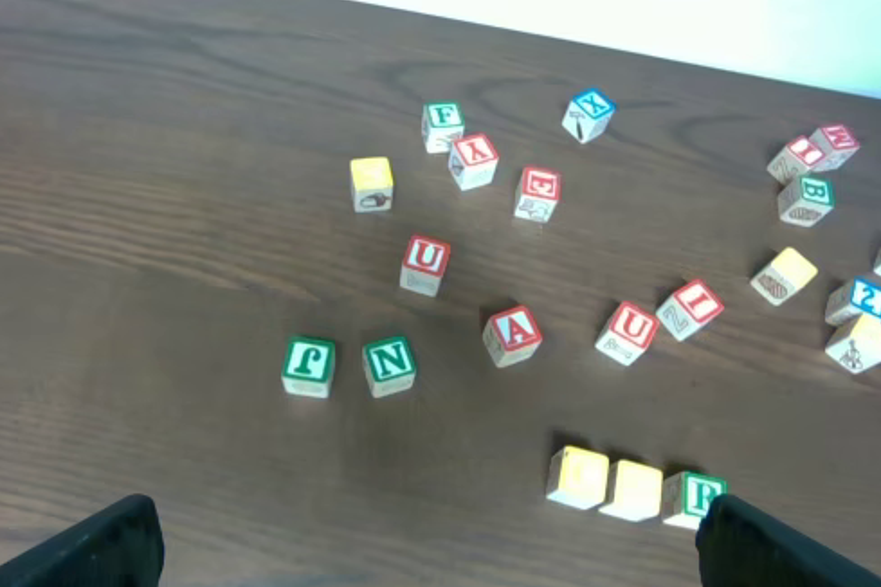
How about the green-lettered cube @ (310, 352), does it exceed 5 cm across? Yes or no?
No.

